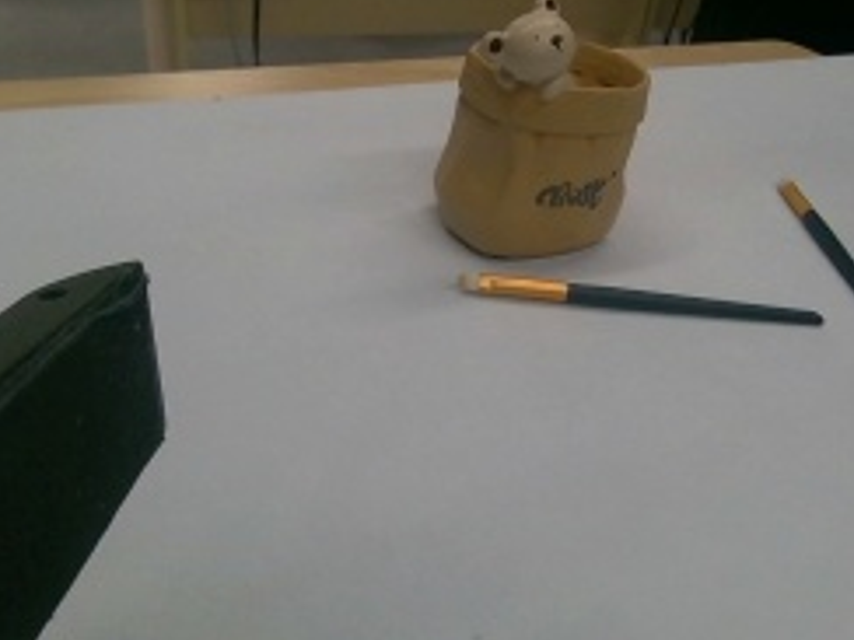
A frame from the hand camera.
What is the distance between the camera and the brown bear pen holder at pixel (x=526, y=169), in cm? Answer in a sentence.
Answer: The brown bear pen holder at pixel (x=526, y=169) sits about 30.2 cm away.
